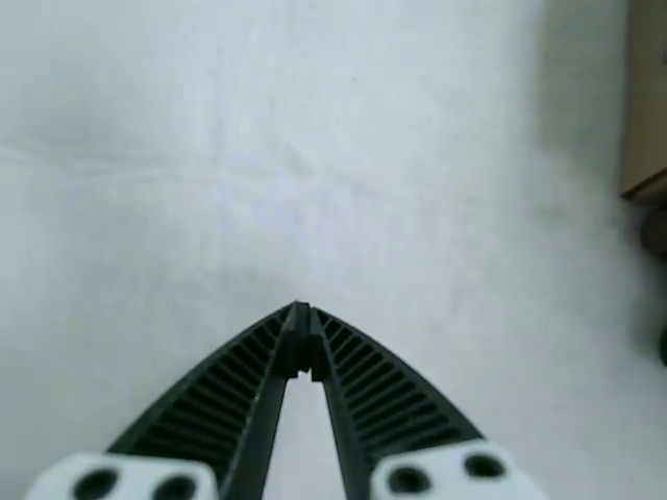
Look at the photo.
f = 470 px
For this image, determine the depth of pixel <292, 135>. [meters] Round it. Depth: 0.17 meters.
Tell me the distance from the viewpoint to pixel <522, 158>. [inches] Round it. It's 6 inches away.
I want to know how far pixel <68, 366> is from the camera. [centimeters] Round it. Looks like 16 centimeters.
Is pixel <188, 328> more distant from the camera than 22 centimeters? No
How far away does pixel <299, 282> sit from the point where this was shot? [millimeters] Maybe 157 millimeters.
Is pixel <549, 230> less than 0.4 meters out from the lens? Yes
